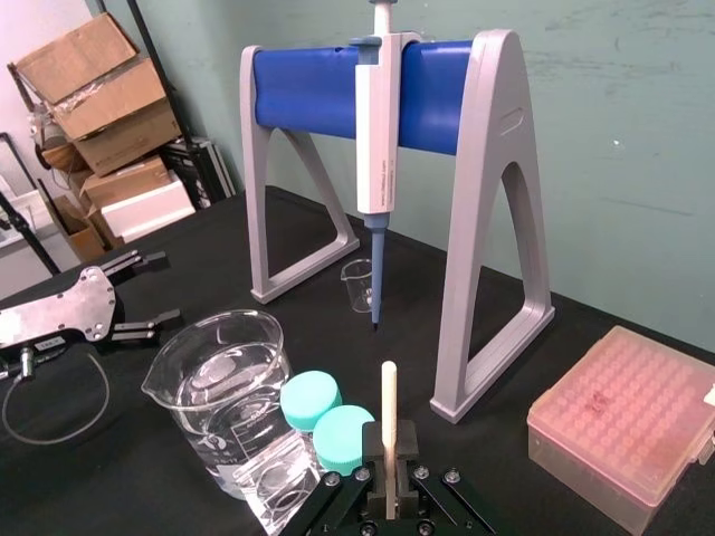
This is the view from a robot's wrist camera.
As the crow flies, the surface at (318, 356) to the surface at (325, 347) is 14 mm.
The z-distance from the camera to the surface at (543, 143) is 692 mm.
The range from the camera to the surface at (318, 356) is 452 mm.
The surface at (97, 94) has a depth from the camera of 1529 mm.
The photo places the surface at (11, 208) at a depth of 994 mm.
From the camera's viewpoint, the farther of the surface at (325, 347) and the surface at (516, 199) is the surface at (325, 347).
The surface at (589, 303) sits 780 mm from the camera.
